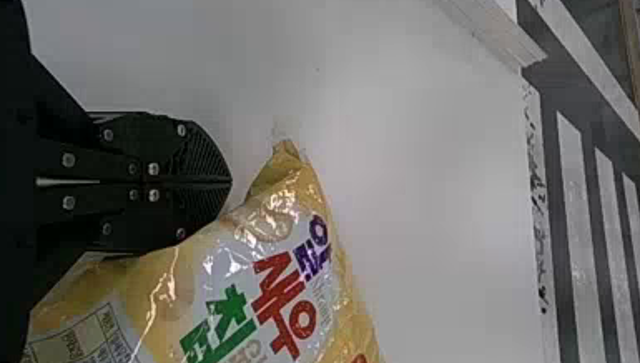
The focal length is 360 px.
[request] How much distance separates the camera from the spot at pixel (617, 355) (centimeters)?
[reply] 279.2 centimeters from the camera.
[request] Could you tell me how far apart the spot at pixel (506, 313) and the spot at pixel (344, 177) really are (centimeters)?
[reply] Close to 26.4 centimeters.
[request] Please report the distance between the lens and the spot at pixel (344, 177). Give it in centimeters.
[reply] Roughly 28.1 centimeters.
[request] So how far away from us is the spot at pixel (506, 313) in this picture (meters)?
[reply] I'd estimate 0.391 meters.
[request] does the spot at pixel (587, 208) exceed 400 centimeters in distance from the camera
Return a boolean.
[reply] false
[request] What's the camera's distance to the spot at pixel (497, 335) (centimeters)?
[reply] The spot at pixel (497, 335) sits about 37.4 centimeters away.
